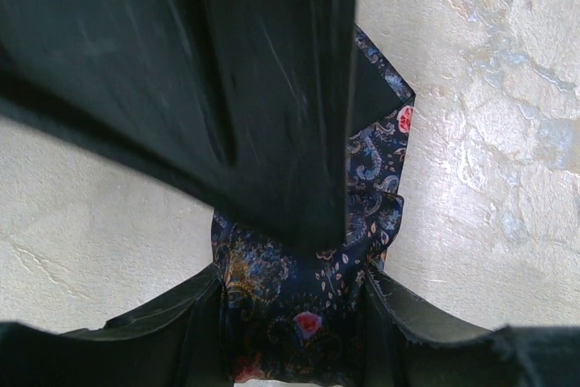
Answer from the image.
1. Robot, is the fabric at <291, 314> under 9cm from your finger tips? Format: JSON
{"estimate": true}
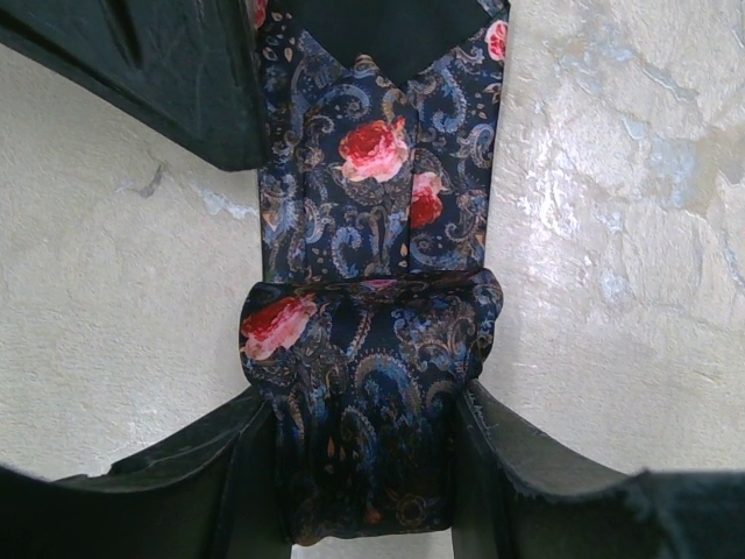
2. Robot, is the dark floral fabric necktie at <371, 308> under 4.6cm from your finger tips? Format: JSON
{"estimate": true}
